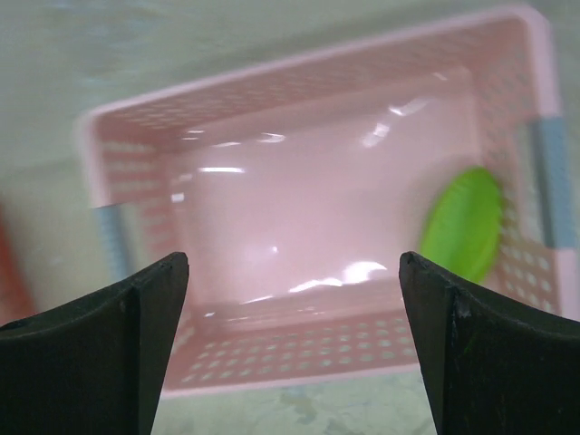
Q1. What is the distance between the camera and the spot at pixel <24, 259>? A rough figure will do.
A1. 14in

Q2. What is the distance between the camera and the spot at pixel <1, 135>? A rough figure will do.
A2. 13in

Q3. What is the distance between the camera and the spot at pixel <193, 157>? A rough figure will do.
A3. 12in

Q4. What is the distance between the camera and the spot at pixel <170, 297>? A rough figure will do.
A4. 5in

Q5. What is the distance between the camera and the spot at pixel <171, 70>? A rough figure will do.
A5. 12in

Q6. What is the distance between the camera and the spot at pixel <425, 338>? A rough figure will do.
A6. 5in

